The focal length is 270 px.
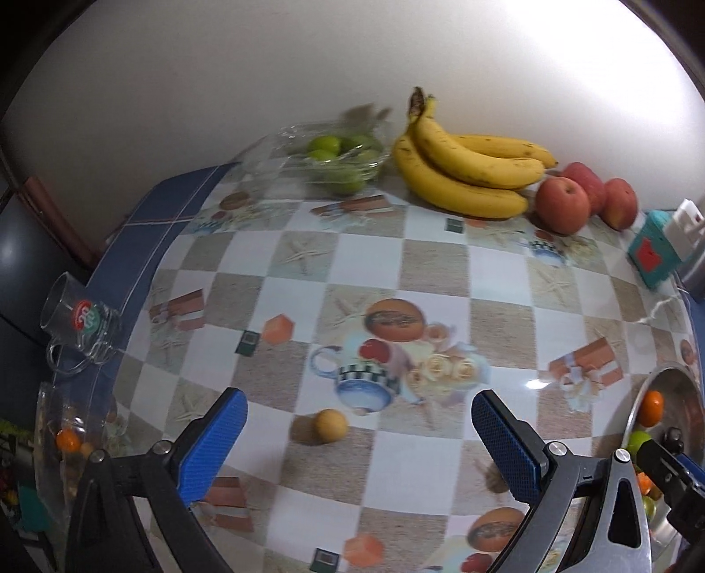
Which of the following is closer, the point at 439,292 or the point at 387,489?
the point at 387,489

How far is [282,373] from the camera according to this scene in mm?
217

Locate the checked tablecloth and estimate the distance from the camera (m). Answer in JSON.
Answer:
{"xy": [432, 273], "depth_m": 0.244}

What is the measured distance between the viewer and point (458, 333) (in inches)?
8.50

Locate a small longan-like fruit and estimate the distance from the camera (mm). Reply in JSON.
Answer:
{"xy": [332, 425], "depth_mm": 174}

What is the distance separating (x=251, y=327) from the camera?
0.241m

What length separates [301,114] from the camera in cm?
33.5

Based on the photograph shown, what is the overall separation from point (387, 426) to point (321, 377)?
0.065 metres

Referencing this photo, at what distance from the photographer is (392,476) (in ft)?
0.557

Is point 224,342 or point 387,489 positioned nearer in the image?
point 387,489

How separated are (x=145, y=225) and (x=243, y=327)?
1.179ft

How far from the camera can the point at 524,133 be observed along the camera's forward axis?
0.275m

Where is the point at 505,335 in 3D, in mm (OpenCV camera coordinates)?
(128, 21, 209)

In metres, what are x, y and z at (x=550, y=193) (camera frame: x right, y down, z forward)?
(0.221, -0.133, 0.230)

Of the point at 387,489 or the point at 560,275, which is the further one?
the point at 560,275

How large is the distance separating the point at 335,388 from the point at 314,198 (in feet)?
0.772

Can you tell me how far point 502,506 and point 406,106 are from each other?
46.9 cm

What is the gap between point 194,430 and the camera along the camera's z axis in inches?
2.84

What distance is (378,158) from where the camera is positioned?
263 millimetres
